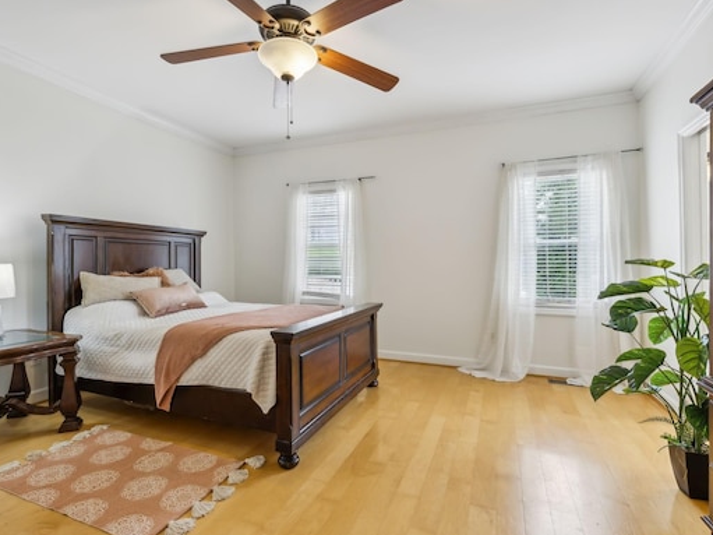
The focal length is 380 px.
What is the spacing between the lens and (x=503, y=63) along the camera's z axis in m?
3.12

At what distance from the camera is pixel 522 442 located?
246 cm

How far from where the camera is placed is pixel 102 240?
10.7 ft

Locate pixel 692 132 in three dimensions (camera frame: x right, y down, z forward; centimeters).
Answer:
(226, -91, 274)

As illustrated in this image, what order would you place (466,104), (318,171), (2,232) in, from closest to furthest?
(2,232), (466,104), (318,171)

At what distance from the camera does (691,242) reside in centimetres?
281

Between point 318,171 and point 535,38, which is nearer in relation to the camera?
point 535,38

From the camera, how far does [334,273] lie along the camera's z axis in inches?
183

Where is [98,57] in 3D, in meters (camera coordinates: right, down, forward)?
(-1.99, -1.61, 2.83)

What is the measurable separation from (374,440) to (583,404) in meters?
1.82

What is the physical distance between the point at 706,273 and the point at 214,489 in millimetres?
2688

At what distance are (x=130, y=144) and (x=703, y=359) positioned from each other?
4.66m

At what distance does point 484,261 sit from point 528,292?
516 millimetres

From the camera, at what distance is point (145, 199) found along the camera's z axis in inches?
155

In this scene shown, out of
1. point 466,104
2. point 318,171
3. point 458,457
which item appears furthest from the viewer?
point 318,171

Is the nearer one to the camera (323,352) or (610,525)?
(610,525)

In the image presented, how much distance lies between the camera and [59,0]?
219 cm

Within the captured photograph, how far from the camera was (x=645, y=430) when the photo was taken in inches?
104

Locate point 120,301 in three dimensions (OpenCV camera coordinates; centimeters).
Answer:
(-197, 28, 305)

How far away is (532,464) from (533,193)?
2654 millimetres

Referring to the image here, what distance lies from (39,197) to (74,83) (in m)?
1.06

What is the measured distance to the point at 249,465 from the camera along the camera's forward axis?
6.78 ft
